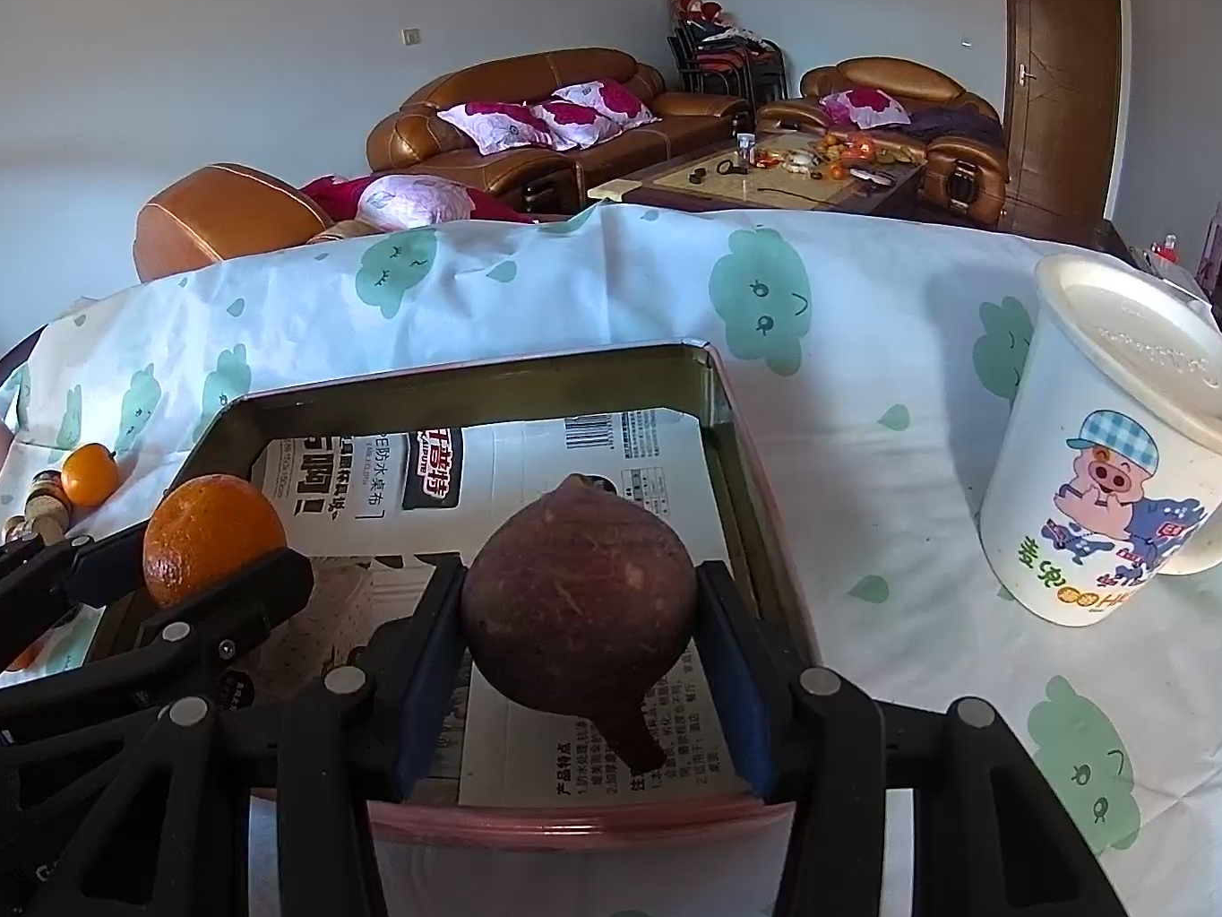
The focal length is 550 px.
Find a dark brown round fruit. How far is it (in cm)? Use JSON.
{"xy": [578, 601], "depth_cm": 9.0}
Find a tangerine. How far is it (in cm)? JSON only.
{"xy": [214, 524], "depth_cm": 12.2}
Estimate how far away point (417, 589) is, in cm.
17.6
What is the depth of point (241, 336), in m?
0.272
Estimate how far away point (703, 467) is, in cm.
20.1
